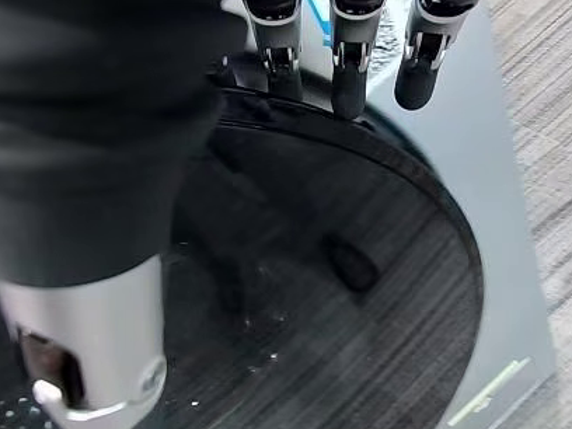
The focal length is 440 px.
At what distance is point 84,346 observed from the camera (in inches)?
2.81

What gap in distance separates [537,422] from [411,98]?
50.7 centimetres

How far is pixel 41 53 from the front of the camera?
0.048m

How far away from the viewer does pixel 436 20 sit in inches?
4.83

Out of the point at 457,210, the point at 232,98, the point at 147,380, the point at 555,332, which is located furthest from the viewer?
the point at 555,332

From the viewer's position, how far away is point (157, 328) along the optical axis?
0.270 feet

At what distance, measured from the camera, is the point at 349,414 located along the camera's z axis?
0.945 ft

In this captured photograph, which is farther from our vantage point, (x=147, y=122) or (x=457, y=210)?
(x=457, y=210)

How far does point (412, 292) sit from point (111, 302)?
0.194 meters

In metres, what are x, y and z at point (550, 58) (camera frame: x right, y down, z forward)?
(0.433, -0.256, 0.714)

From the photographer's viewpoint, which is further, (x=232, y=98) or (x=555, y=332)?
(x=555, y=332)

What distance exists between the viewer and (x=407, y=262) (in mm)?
221

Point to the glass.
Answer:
(296, 281)

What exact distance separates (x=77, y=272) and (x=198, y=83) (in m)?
0.032

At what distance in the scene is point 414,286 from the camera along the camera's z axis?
0.764ft

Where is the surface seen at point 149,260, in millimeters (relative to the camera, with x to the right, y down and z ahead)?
(-22, 7, 72)

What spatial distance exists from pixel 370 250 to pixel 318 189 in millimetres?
53

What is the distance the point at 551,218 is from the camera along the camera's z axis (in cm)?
59.2
